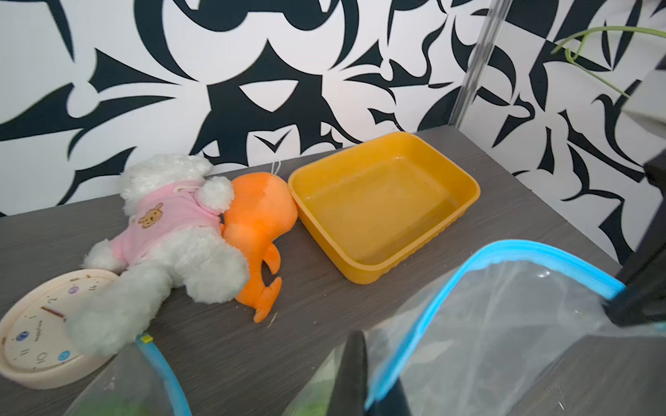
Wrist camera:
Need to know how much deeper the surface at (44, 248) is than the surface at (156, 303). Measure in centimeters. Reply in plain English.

That's about 10.9 cm.

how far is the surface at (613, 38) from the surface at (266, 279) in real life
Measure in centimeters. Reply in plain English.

My estimate is 78.8 cm.

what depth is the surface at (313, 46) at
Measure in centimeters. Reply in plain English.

Depth: 56.7 cm.

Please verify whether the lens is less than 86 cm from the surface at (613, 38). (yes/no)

yes

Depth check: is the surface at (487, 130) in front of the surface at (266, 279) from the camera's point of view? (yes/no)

no

